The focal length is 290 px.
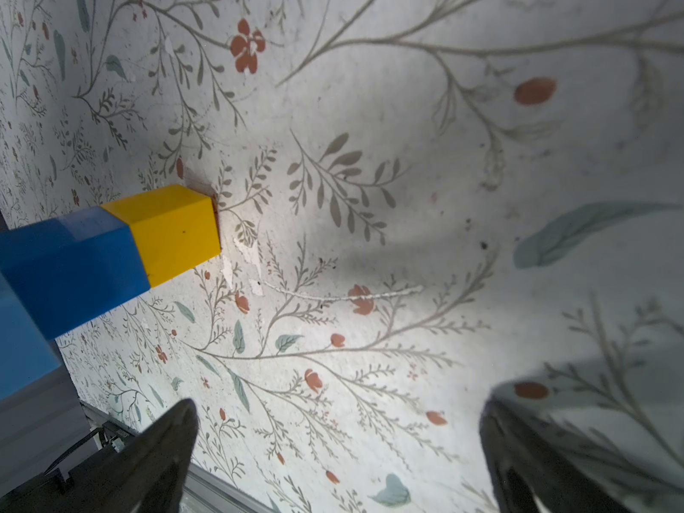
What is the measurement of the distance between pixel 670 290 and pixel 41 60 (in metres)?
0.40

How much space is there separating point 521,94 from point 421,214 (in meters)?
0.04

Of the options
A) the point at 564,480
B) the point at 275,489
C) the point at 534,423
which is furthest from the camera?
the point at 275,489

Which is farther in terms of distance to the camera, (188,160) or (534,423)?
(188,160)

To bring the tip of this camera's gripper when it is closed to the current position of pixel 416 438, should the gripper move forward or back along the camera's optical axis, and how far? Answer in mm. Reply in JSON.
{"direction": "forward", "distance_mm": 23}

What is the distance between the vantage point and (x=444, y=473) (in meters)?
0.12

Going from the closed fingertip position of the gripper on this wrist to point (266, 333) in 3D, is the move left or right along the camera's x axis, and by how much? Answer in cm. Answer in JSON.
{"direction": "left", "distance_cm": 4.2}

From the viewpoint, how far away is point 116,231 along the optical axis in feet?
0.38

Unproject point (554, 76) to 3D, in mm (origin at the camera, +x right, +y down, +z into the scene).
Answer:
(49, -39, 66)

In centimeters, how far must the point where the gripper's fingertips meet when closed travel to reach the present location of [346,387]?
3.9

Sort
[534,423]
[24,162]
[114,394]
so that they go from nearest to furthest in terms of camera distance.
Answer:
[534,423] < [24,162] < [114,394]

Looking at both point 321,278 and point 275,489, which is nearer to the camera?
point 321,278

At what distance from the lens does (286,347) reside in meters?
0.15

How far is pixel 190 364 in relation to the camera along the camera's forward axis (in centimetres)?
23.1

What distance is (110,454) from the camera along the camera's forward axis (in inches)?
17.50

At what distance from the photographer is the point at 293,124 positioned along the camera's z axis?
0.11 meters

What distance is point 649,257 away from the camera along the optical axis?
0.215ft

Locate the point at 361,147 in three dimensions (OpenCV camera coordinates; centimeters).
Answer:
(0.7, -3.5, 9.8)

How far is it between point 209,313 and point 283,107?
0.443 feet

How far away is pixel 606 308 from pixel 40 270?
0.17m

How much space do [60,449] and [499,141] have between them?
0.91 m

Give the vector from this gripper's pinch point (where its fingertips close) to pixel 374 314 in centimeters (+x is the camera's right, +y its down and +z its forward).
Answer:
(1.2, -2.8, 1.8)

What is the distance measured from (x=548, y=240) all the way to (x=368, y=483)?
0.445ft

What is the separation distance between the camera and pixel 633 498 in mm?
81

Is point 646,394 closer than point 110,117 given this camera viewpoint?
Yes

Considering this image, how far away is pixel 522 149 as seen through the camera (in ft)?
0.24

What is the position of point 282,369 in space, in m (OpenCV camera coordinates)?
(-0.033, 0.058, 0.160)
